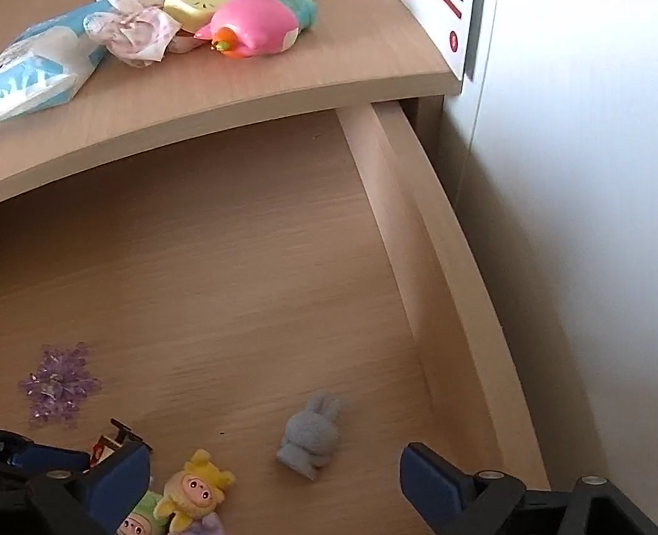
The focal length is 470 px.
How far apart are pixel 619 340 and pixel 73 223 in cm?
37.7

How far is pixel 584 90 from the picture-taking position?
14.8 cm

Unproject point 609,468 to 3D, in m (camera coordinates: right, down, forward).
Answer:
(0.126, 0.080, 0.168)

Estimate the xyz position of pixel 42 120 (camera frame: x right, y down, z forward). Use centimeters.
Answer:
(-17.0, -9.9, 24.6)

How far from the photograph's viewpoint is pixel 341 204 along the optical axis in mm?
340

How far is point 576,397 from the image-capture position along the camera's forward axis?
19.5 centimetres

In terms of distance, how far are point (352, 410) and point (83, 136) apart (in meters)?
0.22

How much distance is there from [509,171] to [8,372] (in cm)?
34.9

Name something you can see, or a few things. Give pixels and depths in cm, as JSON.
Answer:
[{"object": "grey rabbit", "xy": [309, 436], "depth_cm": 24.8}]

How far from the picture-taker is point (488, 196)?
0.25 meters

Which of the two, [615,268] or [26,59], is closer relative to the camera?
[615,268]

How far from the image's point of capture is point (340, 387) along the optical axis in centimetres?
27.1

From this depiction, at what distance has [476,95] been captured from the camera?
0.23 meters

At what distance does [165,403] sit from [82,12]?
0.26 metres

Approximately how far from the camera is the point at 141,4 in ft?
0.81

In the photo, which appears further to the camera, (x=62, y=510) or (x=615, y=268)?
(x=615, y=268)

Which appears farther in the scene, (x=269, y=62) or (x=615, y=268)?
(x=269, y=62)

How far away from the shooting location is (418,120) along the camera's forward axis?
10.90 inches
